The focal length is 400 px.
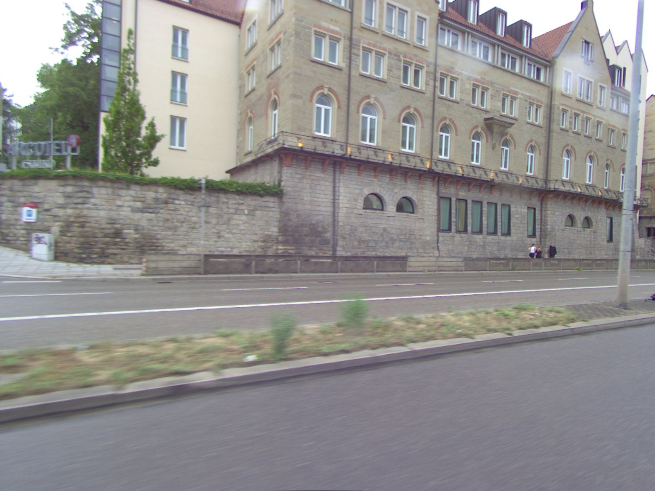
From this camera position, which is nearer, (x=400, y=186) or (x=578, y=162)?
(x=400, y=186)

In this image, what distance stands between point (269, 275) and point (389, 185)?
11.8 m

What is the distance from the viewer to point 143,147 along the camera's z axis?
75.5 ft

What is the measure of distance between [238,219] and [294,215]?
3.05m

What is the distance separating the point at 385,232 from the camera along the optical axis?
25063 mm

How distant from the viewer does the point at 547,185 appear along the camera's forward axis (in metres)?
33.2

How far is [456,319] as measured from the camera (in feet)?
23.4

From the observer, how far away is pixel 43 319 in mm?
7007

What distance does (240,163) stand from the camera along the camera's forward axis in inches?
1047

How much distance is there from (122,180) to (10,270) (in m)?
5.74

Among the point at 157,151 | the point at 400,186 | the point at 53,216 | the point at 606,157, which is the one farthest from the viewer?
the point at 606,157

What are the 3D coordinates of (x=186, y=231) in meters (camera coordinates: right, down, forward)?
(-6.77, -0.65, 19.38)

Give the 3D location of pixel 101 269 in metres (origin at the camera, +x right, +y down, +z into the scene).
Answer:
(-8.55, 0.86, 15.15)

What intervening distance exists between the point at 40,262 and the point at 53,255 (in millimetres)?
1526

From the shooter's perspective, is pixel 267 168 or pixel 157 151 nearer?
pixel 267 168

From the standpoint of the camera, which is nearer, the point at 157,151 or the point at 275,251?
the point at 275,251

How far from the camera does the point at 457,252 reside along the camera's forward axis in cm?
2838

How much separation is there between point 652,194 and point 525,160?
104ft

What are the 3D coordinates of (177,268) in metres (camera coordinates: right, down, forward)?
(-5.76, 0.85, 15.44)

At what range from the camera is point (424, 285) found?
14471 millimetres

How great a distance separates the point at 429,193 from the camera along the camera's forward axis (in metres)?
27.1

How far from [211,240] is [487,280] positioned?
13.0 metres

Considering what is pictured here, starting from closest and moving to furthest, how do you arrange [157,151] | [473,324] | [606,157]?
[473,324]
[157,151]
[606,157]
